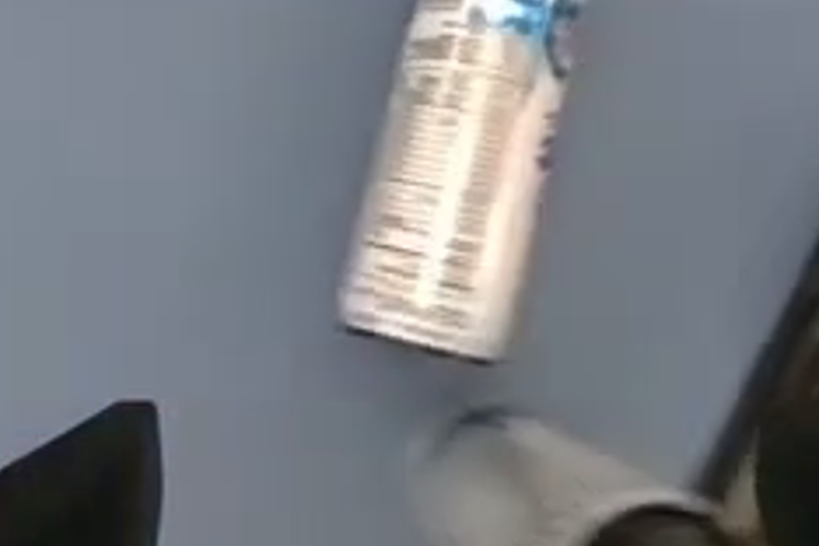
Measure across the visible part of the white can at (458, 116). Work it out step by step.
True span ≈ 5.3 cm
Edges: (392, 100), (552, 140)
Apparent span = sqrt((552 - 392)^2 + (140 - 100)^2) = 165 px
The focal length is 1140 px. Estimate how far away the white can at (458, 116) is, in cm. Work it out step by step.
Depth = focal length * true span / apparent span = 1140 * 5.3 / 165 = 36.6 cm
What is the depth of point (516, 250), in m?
0.369
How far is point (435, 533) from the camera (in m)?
0.403
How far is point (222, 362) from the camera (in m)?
0.393
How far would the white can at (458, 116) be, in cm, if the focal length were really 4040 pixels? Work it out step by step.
Depth = focal length * true span / apparent span = 4040 * 5.3 / 165 = 129.8 cm
